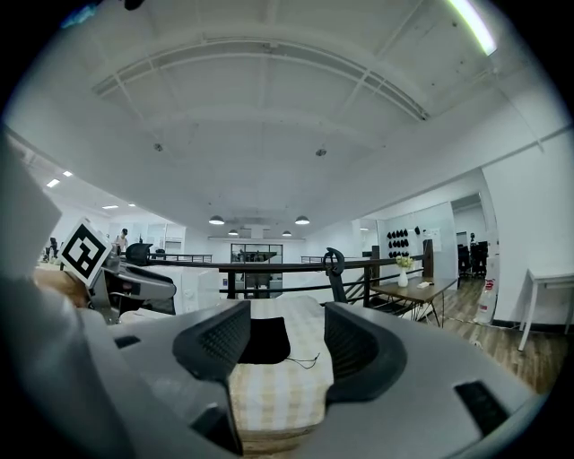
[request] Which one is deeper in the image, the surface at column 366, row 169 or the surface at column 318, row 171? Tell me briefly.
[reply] The surface at column 318, row 171 is further away.
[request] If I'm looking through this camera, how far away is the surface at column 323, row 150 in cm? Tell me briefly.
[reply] Its depth is about 214 cm.
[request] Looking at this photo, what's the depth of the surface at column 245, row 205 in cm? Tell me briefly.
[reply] Roughly 536 cm.
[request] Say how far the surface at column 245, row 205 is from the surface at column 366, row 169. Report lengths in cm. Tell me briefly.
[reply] Best guess: 447 cm.
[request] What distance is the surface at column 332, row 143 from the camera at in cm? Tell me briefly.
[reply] 267 cm, roughly.
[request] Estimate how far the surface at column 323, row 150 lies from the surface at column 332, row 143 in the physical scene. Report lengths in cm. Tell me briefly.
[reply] I get 88 cm.
